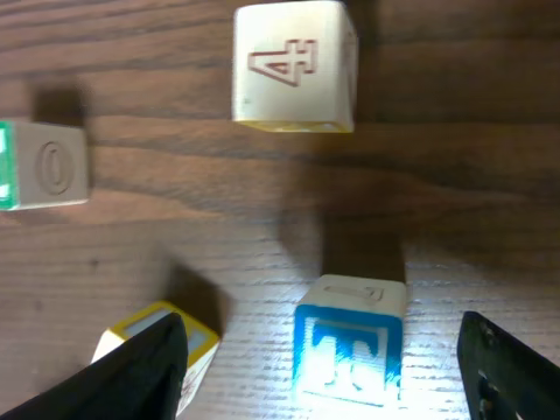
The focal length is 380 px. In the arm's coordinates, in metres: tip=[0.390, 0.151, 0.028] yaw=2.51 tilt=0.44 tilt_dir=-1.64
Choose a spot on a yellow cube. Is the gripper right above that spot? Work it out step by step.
Yellow cube: pixel (201, 337)
Going straight down, the gripper lands at: (322, 336)
Offset right in the image ~ -0.052 m
Offset up in the image ~ -0.016 m
Image right, in the arm's axes = (cos(yaw), sin(yaw)) = (cos(2.51), sin(2.51)) = (-0.807, 0.590)
Image up, in the arm's axes = (-sin(yaw), cos(yaw)) = (-0.590, -0.807)
Move = offset right * image right + offset up * image up = -0.052 * (-0.807, 0.590) + (-0.016) * (-0.590, -0.807) = (0.051, -0.018) m
Goal = tip + move = (0.390, 0.151) + (0.051, -0.018) = (0.441, 0.133) m
Length of the move = sqrt(0.051**2 + (-0.018)**2) = 0.054 m
Lined up (within 0.02 m)? 0.054 >= 0.02, so no
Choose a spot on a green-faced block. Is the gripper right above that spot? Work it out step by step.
Green-faced block: pixel (18, 161)
Going straight down, the gripper lands at: (322, 336)
Offset right in the image ~ -0.106 m
Offset up in the image ~ 0.048 m
Image right, in the arm's axes = (cos(yaw), sin(yaw)) = (cos(2.51), sin(2.51)) = (-0.807, 0.590)
Image up, in the arm's axes = (-sin(yaw), cos(yaw)) = (-0.590, -0.807)
Move = offset right * image right + offset up * image up = -0.106 * (-0.807, 0.590) + 0.048 * (-0.590, -0.807) = (0.057, -0.101) m
Goal = tip + move = (0.390, 0.151) + (0.057, -0.101) = (0.447, 0.050) m
Length of the move = sqrt(0.057**2 + (-0.101)**2) = 0.116 m
Lined up (within 0.02 m)? 0.116 >= 0.02, so no
